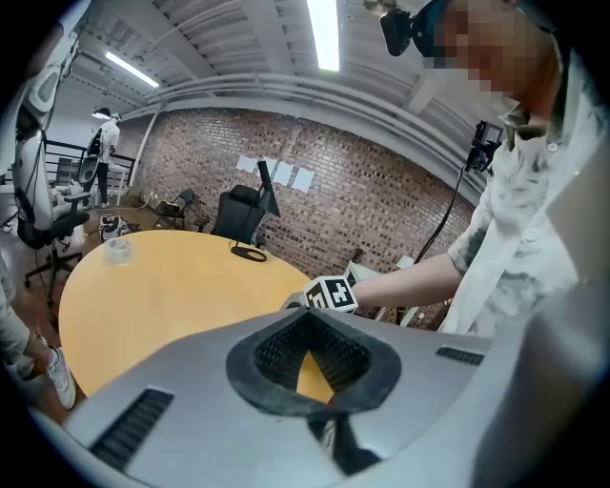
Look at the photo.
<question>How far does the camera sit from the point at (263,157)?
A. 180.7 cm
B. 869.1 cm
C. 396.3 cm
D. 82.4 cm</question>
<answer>A</answer>
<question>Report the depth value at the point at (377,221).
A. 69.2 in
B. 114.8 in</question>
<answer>A</answer>
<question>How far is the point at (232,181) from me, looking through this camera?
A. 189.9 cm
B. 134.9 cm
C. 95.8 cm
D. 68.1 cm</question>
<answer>A</answer>
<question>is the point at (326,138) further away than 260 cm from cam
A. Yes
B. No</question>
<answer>B</answer>
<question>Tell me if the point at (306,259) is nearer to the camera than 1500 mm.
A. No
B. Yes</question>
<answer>A</answer>
